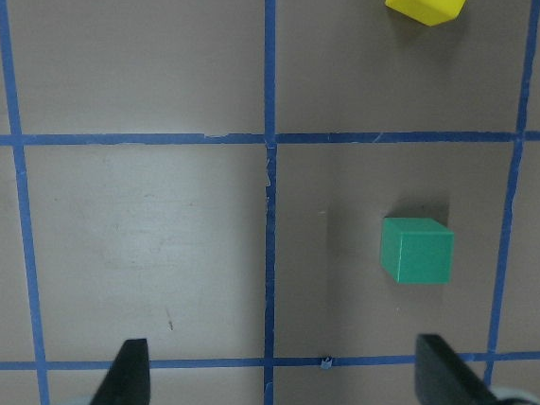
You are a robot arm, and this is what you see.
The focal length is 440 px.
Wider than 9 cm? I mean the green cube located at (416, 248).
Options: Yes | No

No

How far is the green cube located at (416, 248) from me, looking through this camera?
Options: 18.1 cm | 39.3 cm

39.3 cm

